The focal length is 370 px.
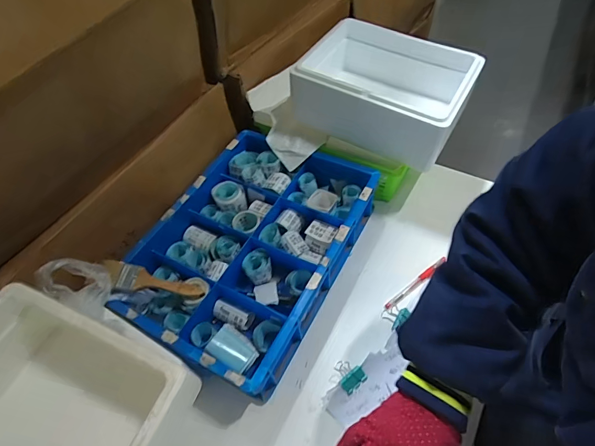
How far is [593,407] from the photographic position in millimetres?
218

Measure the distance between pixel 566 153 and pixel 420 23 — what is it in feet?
4.882

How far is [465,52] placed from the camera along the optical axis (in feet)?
2.156

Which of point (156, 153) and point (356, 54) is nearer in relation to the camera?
point (156, 153)

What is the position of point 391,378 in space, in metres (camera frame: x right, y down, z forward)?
(0.145, 0.240, 0.562)

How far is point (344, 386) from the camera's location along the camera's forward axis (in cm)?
55.0

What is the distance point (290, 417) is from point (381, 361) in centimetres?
16.2

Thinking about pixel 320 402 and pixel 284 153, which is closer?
pixel 320 402

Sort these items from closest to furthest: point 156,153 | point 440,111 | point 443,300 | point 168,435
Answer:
point 443,300, point 168,435, point 156,153, point 440,111

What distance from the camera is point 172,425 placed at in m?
0.547

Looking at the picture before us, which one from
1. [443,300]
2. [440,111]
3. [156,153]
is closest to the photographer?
[443,300]

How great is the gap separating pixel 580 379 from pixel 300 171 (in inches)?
22.38

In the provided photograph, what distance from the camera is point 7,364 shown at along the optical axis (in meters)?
0.437

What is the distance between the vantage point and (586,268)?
23.6 centimetres

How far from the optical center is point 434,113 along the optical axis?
2.474 ft

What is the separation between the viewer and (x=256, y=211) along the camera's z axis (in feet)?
2.337

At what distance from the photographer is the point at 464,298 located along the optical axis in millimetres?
352

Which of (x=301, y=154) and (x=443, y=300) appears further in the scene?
(x=301, y=154)

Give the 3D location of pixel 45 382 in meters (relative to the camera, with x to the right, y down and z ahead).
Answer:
(-0.304, 0.192, 0.450)

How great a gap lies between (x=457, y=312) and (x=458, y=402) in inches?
3.44

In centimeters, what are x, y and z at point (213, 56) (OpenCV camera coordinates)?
(-15.9, -31.7, 69.9)

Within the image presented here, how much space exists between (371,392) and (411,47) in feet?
2.032

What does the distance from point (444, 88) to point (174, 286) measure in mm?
623
